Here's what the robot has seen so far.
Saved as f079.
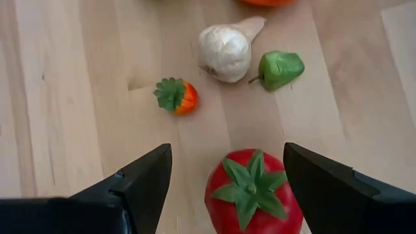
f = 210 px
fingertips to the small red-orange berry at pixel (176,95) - 8.6 cm
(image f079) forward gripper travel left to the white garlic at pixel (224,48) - 6.7 cm
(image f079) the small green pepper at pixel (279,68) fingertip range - 8.9 cm
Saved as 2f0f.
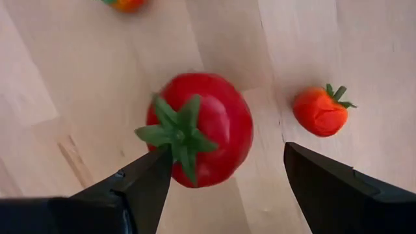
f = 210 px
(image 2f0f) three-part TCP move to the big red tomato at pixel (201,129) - 1.4 cm to the left, 1.3 cm up, 0.2 cm forward
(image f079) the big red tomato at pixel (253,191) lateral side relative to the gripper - right
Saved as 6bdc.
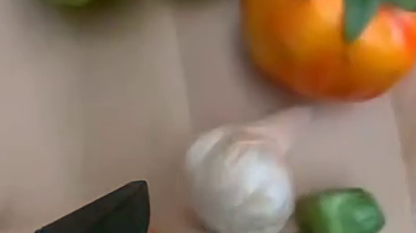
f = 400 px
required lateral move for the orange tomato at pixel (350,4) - right
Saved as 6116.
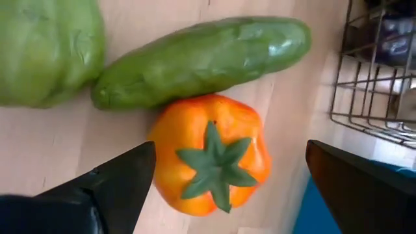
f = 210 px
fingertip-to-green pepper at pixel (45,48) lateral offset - 8.6 cm to the left
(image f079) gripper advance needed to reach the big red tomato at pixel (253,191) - 0.6 cm
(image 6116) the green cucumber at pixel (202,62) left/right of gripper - left
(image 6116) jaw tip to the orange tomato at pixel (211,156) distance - 1.2 cm
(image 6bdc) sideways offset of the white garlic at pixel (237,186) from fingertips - 1.4 cm to the left
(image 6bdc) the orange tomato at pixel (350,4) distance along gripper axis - 3.7 cm
